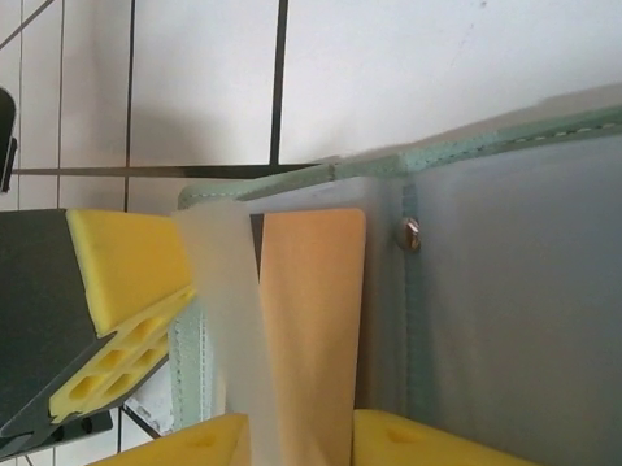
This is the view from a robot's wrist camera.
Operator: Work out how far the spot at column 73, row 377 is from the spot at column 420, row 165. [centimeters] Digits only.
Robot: 9.7
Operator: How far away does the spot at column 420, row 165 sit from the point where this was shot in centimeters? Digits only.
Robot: 10.1
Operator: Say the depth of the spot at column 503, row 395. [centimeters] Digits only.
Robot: 8.3
